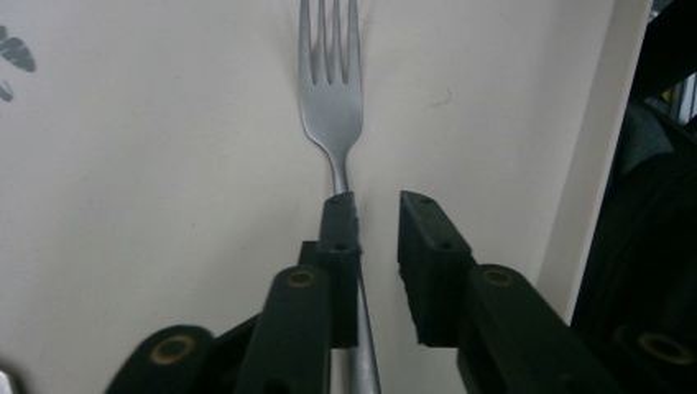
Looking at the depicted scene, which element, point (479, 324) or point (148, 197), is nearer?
point (479, 324)

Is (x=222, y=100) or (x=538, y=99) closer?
(x=222, y=100)

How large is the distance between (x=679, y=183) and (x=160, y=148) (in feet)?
0.878

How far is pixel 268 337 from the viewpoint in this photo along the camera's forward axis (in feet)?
0.184

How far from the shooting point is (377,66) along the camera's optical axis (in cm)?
14.6

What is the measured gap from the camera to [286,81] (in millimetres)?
139

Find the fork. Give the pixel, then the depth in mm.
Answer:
[331, 99], 141 mm

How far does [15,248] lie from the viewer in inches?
4.52

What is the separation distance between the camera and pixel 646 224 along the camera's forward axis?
0.627 ft

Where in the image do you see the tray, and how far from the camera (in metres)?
[148, 164], 0.126 metres

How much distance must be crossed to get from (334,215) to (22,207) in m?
0.107

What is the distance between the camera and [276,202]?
0.131 m

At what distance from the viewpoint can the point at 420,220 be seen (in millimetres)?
87

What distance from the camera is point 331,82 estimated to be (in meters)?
0.142

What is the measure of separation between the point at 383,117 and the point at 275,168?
0.156 ft

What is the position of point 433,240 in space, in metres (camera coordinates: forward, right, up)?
(0.079, 0.019, -0.009)

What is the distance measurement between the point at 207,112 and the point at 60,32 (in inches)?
2.33

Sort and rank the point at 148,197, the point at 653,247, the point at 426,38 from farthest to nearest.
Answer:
the point at 653,247, the point at 426,38, the point at 148,197

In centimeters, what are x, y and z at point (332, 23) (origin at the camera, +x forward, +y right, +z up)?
(14.6, -0.6, 7.1)
